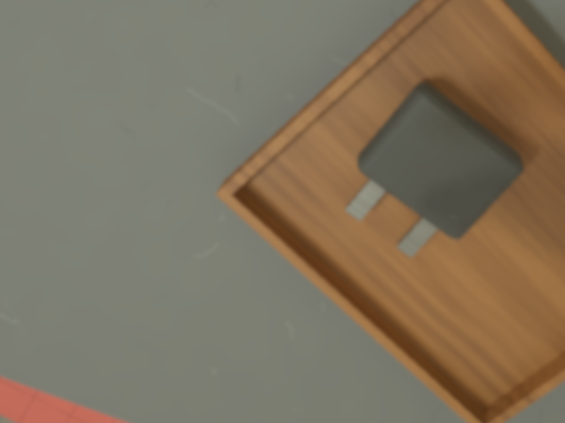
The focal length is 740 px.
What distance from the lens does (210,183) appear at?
264mm

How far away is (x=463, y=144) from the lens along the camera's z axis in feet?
0.733

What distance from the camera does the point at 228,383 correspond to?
30.1cm

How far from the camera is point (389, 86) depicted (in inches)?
9.21

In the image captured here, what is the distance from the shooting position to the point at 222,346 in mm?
294

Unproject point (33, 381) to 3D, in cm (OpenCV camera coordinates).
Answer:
(-9.5, 6.5, 31.6)

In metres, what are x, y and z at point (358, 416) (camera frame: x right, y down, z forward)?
(0.031, 0.080, 0.298)

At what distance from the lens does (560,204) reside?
0.241m

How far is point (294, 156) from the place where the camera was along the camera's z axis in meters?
0.251

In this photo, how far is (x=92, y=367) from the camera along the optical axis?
0.309 meters
